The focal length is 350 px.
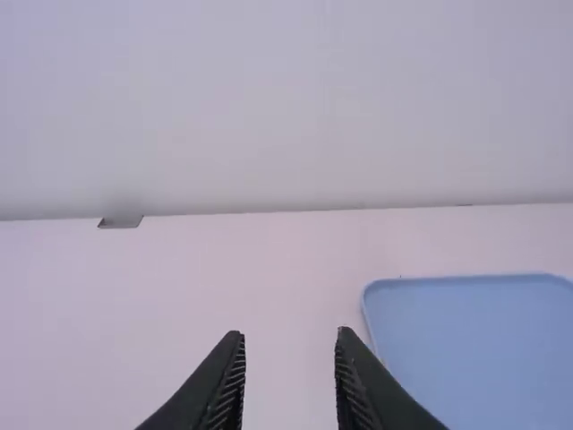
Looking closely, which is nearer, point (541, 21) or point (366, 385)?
point (366, 385)

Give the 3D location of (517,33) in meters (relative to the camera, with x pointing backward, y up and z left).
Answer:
(-0.460, 0.246, -0.304)

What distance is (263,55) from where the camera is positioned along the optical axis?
462 millimetres

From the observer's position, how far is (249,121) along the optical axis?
0.512 m

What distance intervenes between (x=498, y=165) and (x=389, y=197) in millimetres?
179

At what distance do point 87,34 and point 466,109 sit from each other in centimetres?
53.0

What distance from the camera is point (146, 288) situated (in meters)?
0.442

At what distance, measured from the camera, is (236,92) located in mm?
488

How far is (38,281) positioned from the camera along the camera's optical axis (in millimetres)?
454

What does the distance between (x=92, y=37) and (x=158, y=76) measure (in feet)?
0.294

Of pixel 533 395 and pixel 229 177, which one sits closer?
pixel 533 395

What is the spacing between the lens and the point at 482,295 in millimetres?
424

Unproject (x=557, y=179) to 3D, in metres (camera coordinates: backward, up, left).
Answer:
(-0.587, 0.067, -0.455)

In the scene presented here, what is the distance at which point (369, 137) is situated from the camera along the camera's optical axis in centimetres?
53.2

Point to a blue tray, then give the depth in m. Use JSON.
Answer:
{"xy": [447, 359], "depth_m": 0.355}

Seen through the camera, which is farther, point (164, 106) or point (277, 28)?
point (164, 106)

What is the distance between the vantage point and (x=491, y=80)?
491 mm

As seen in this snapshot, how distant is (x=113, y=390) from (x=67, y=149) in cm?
37.4
